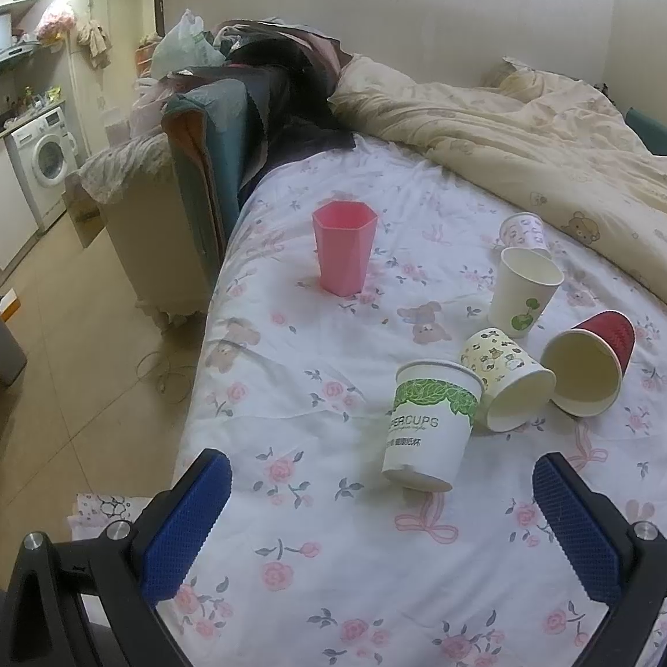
Query: To put the pink plastic tumbler at (344, 247) on the opposite side of the cartoon-print cup at (504, 377) in the camera's view, should it be moved right or left?
[A] right
[B] left
Result: A
Query: Is the list [the cartoon-print cup at (504, 377), the pink plastic tumbler at (344, 247)] already sorted by image x from smallest to largest, with x growing rightward?
[A] yes
[B] no
Result: B
